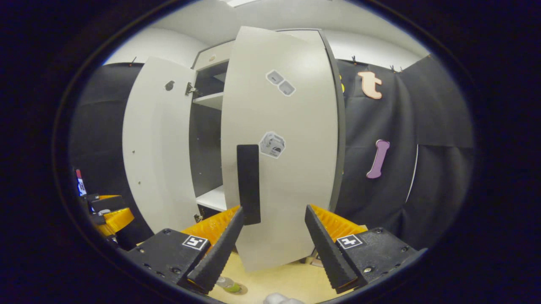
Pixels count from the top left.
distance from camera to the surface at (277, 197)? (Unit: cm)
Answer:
29.7 centimetres
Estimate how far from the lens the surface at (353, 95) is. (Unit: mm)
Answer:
687 millimetres
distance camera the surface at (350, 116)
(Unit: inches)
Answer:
28.1 inches
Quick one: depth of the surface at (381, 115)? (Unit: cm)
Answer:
63.5 centimetres
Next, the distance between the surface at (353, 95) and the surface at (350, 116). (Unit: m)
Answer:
0.179 metres
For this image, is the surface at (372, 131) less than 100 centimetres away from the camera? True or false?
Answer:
true
